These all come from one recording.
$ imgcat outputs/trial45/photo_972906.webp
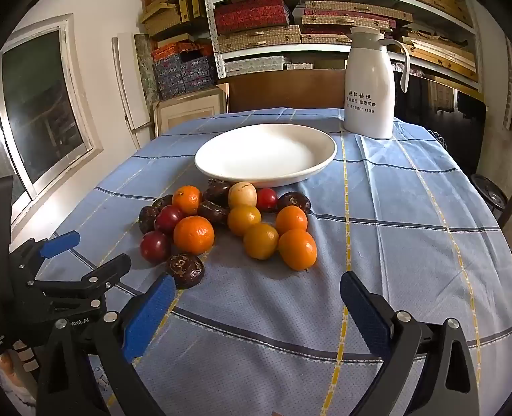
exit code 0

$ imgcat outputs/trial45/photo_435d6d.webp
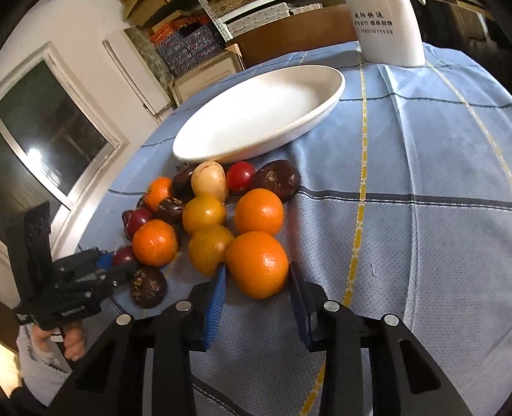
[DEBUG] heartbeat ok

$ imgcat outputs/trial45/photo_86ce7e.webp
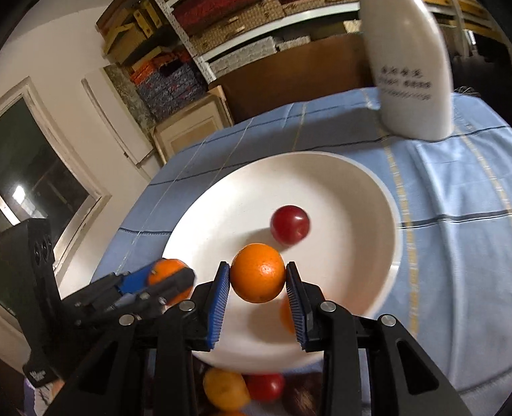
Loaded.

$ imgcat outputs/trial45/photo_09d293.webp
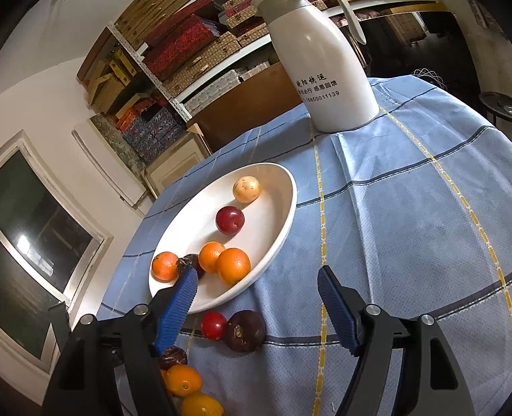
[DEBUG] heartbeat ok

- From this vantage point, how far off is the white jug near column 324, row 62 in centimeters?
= 25.3
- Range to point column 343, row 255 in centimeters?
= 17.4
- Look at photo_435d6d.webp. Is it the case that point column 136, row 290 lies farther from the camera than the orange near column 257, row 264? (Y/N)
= Y
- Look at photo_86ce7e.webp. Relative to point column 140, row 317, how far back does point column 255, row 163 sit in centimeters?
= 18.7
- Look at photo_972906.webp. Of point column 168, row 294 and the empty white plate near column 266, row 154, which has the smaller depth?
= point column 168, row 294
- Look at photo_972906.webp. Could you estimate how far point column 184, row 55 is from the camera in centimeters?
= 123.3
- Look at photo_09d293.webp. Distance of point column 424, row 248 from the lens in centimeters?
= 12.5
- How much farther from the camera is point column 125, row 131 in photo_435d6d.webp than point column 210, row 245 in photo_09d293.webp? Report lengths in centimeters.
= 92.6
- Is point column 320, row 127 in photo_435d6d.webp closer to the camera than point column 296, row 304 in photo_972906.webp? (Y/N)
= N
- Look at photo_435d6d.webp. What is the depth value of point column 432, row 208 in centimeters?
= 10.2
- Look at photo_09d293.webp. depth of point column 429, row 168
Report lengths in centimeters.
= 16.7
